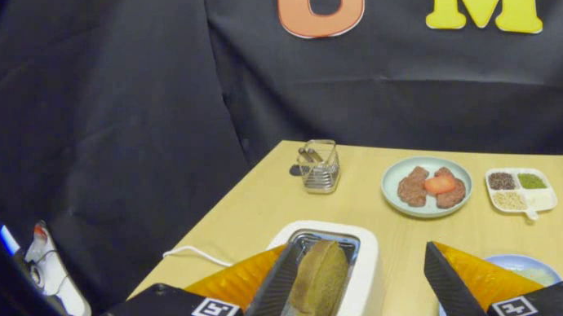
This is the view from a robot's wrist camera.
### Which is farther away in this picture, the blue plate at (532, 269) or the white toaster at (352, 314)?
The blue plate.

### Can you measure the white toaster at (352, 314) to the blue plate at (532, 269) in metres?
0.31 m.

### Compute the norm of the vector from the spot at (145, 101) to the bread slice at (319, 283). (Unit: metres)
0.76 m.

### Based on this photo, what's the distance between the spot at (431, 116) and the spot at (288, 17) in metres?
0.57 m.

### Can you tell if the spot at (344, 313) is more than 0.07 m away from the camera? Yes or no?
Yes.

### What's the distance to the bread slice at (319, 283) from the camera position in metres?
0.18 m.

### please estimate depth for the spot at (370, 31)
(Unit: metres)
0.63 m.

